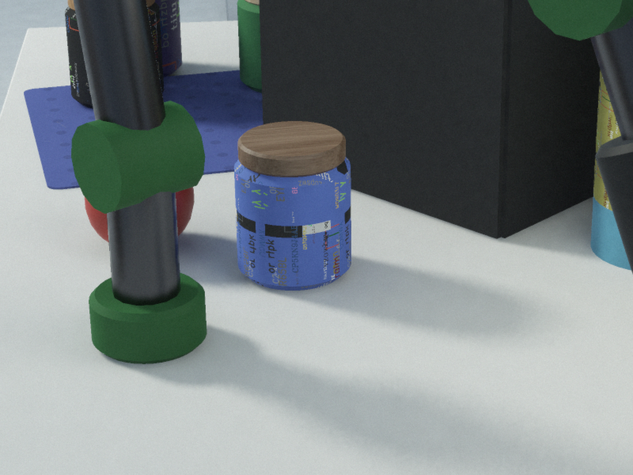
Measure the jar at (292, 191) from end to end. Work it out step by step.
Physical span ~ 11.8 cm
Endpoints: (291, 121), (294, 289)
Span in pixels = sqrt((294 - 291)**2 + (289 - 121)**2) = 168 px
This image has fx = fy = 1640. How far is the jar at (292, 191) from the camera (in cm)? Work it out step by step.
Distance from the camera = focal length * physical span / span in pixels = 1640 * 11.8 / 168 = 115.2 cm
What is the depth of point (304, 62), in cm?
127.5
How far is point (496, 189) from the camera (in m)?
1.172
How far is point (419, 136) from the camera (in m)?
1.210
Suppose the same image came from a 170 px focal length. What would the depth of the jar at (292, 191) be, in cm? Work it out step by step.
Distance from the camera = focal length * physical span / span in pixels = 170 * 11.8 / 168 = 11.9 cm
